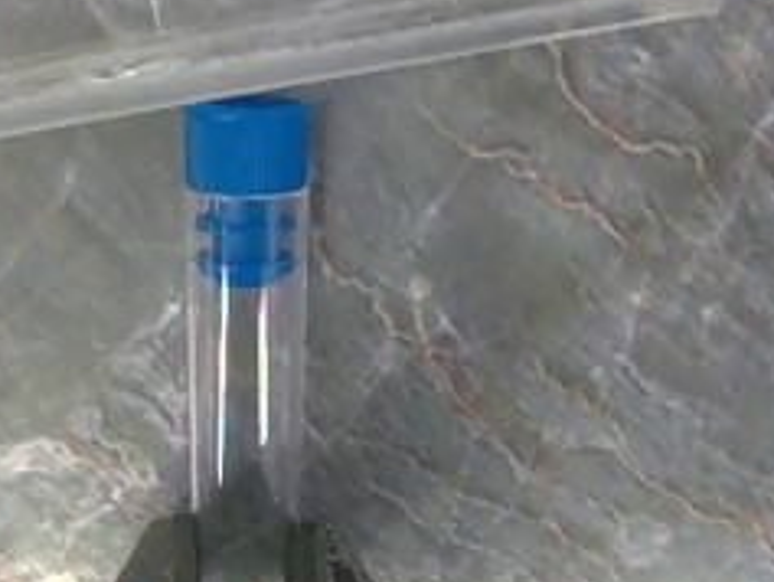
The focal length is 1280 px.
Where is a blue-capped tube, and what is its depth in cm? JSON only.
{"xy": [249, 145], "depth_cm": 13.0}
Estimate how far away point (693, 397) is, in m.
0.146
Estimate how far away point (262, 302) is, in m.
0.140
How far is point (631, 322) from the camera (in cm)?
14.3
